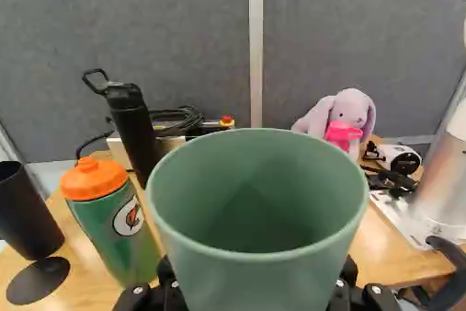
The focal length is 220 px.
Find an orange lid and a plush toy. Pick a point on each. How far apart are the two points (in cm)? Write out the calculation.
Orange lid: pixel (95, 178), depth ≈ 25.9 cm
Plush toy: pixel (352, 108), depth ≈ 60.5 cm
Difference across the image ≈ 50.1 cm
Depth difference = 60.5 − 25.9 = 34.6 cm
Straight-line distance = √(difference across the image² + depth difference²) = √(50.1² + 34.6²) = 60.9 cm
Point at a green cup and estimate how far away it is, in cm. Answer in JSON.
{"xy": [257, 209], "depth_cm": 12.9}
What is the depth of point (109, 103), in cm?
46.0
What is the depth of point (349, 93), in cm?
61.3
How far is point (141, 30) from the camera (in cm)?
63.3
